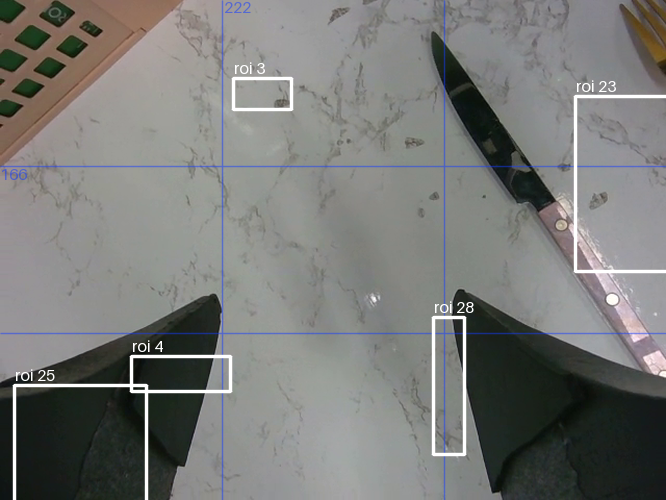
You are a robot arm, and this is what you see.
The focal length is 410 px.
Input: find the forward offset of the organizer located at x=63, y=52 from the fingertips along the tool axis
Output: 17.5 centimeters from the fingertips.
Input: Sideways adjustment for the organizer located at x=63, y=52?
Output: Estimate: 17.0 centimeters to the left.
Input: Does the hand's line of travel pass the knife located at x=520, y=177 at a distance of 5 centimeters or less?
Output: No
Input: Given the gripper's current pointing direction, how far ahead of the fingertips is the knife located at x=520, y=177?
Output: Approximately 9.1 centimeters.
